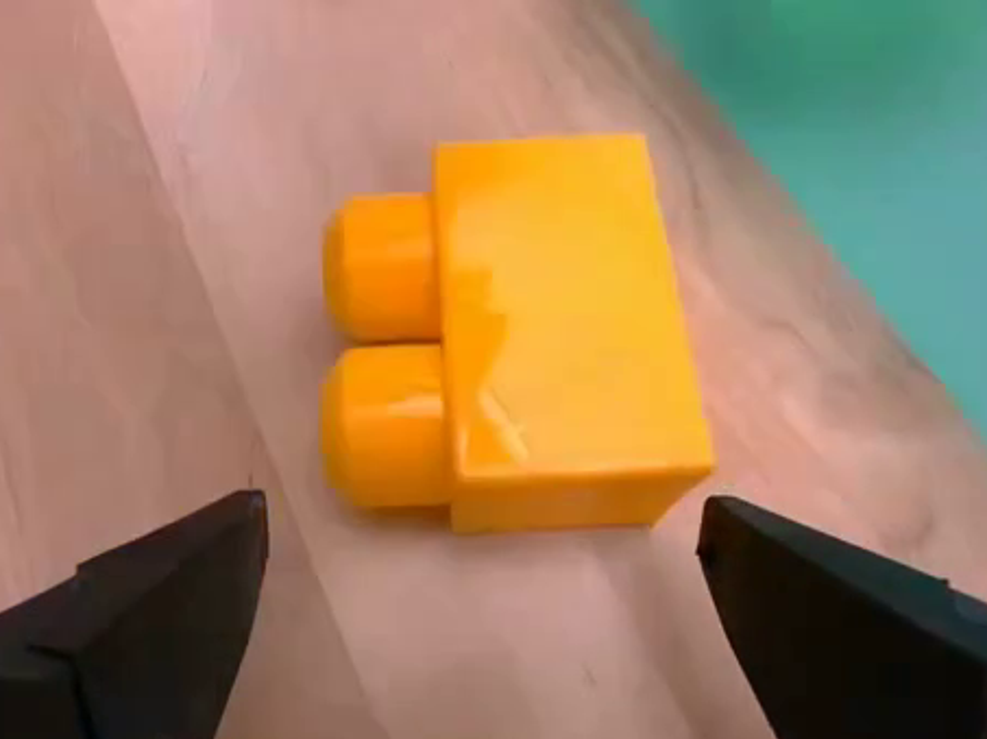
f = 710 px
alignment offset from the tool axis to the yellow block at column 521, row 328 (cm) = 0.5 right / 2.6 up
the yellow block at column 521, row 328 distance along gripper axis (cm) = 1.3
